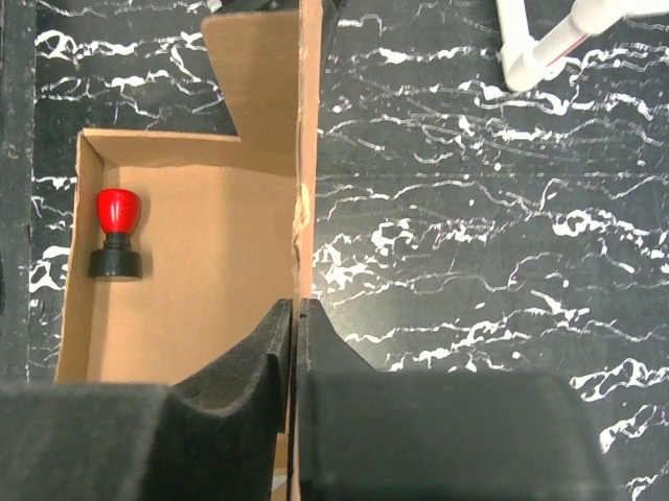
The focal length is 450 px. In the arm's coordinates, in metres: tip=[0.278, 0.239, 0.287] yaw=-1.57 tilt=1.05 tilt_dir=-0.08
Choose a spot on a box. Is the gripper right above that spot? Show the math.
Box: at (224, 187)
Where the gripper would land: (268, 323)
Error right in the picture ≈ -0.042 m
Error up in the picture ≈ 0.125 m
Picture right, in the arm's axes = (cos(yaw), sin(yaw)) = (cos(-1.57), sin(-1.57)) = (0.001, -1.000)
Picture up, in the arm's axes = (-sin(yaw), cos(yaw)) = (1.000, 0.001)
Move = error right × picture right + error up × picture up = -0.042 × (0.001, -1.000) + 0.125 × (1.000, 0.001) = (0.125, 0.042) m
New position = tip + move = (0.278, 0.239) + (0.125, 0.042) = (0.403, 0.281) m
Length of the move = √(0.125² + 0.042²) = 0.132 m
Lined up (within 0.02 m)? 0.132 ≥ 0.02, so no
